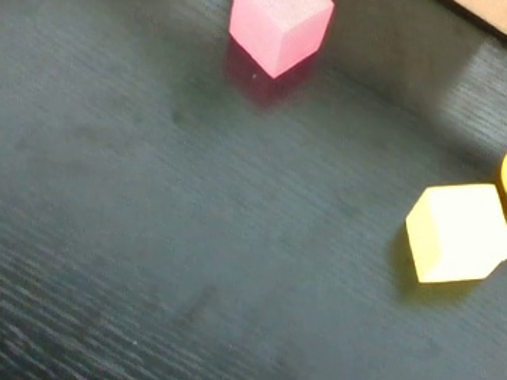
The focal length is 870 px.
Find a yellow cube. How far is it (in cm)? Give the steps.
Position in the image: (458, 233)
Endpoints: (456, 186), (463, 280)
Apparent size = sqrt((463 - 456)^2 + (280 - 186)^2) = 94 px
Real size: about 4.7 cm
Depth = focal length * real size / apparent size = 870 * 4.7 / 94 = 43.5 cm
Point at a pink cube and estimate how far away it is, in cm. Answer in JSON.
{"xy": [280, 16], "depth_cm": 43.5}
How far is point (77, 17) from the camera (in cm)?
45.2
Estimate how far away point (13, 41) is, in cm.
43.8
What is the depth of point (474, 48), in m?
0.51
